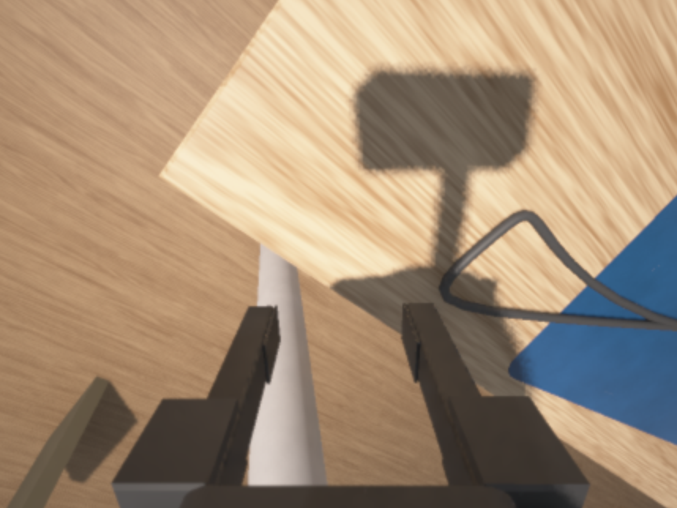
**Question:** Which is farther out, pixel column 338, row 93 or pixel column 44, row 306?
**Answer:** The more distant is pixel column 44, row 306.

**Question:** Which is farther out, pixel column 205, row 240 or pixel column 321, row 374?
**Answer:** The more distant is pixel column 321, row 374.

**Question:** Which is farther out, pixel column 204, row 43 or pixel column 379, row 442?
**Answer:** The more distant is pixel column 379, row 442.

